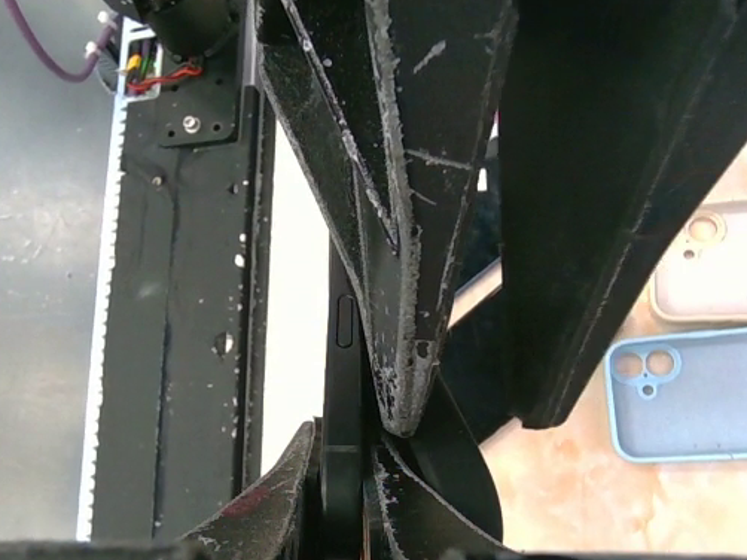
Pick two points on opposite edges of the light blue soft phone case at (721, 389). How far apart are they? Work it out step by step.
Actual size ≈ 7.6 cm
Opposite edges: (719, 331), (725, 459)
Apparent size = sqrt((725 - 719)^2 + (459 - 331)^2) = 128 px
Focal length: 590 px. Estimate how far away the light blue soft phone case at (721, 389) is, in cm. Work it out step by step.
Depth = focal length * actual size / apparent size = 590 * 7.6 / 128 = 35.0 cm
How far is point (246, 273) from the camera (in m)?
0.443
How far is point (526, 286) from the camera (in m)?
0.109
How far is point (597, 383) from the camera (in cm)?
36.8
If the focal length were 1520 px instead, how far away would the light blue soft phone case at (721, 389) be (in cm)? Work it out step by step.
Depth = focal length * actual size / apparent size = 1520 * 7.6 / 128 = 90.2 cm
